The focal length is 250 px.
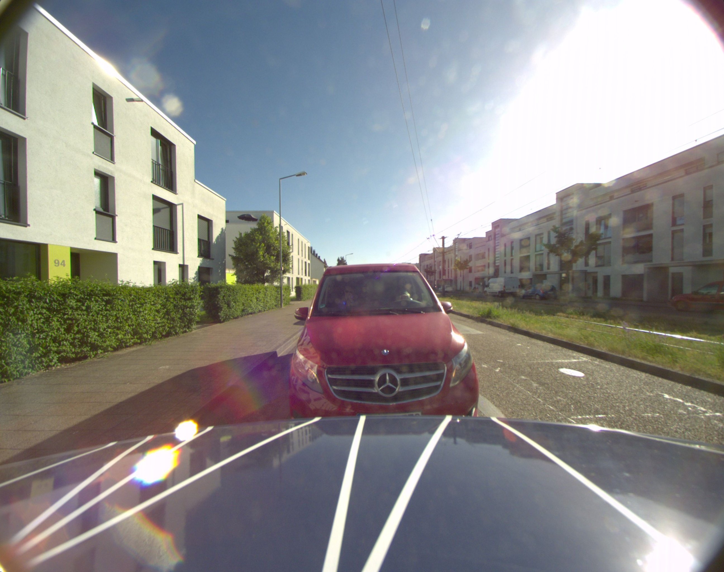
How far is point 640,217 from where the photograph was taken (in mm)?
24268

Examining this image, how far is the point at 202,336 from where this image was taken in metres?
7.75

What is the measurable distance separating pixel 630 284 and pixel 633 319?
1874 centimetres

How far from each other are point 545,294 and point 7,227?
106 feet

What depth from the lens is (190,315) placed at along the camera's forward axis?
7.61 metres

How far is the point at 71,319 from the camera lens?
15.1ft

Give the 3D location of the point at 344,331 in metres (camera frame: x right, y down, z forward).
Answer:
(-0.21, 0.47, 2.84)

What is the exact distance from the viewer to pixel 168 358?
553 centimetres

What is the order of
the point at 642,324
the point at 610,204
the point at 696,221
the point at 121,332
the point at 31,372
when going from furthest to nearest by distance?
the point at 610,204
the point at 696,221
the point at 642,324
the point at 121,332
the point at 31,372

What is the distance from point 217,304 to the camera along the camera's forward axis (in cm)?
942

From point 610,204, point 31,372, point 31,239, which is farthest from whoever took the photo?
point 610,204

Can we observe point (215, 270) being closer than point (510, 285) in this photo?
Yes

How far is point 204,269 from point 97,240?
6071mm

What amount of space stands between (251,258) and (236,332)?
880cm

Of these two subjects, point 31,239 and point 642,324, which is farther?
point 642,324

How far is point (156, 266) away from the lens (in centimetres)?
1129

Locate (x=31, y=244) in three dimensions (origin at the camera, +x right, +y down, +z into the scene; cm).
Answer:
(-892, -118, 682)

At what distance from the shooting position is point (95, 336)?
4.94 m

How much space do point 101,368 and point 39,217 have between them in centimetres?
565

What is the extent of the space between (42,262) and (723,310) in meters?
27.3

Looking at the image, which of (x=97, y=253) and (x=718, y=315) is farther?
(x=718, y=315)

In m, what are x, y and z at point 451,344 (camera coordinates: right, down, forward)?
(0.91, 0.58, 2.62)

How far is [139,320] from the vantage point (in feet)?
19.8
